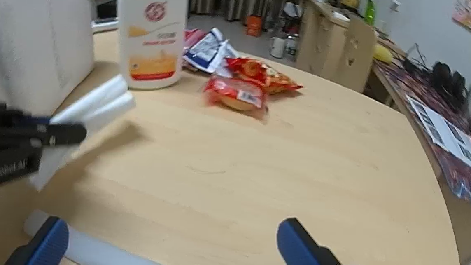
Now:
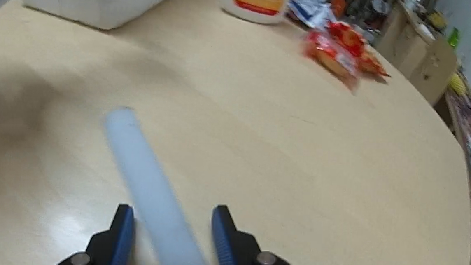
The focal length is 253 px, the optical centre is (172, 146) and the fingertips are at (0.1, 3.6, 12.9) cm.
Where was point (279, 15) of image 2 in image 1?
[176, 74]
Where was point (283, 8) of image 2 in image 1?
[178, 66]
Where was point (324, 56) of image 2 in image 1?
[226, 99]
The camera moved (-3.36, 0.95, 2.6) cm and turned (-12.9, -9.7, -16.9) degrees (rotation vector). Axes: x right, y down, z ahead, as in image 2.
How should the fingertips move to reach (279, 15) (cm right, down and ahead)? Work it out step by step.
Match in image 1: (176, 74)
Lens distortion: too large to triangulate
Estimated depth ≈ 23.4 cm
Right of the camera ≈ 11.8 cm
Down from the camera ≈ -14.4 cm
Offset = (right, down, depth) - fingertips = (11.8, -14.4, 23.4) - (0.1, 3.6, 12.9) = (11.7, -18.0, 10.5) cm
Would closing now pinch that exact spot? no
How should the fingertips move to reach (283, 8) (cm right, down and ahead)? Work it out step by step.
Match in image 1: (178, 66)
Lens distortion: too large to triangulate
Estimated depth ≈ 22.6 cm
Right of the camera ≈ 12.1 cm
Down from the camera ≈ -14.9 cm
Offset = (right, down, depth) - fingertips = (12.1, -14.9, 22.6) - (0.1, 3.6, 12.9) = (12.0, -18.5, 9.7) cm
Would closing now pinch that exact spot? no
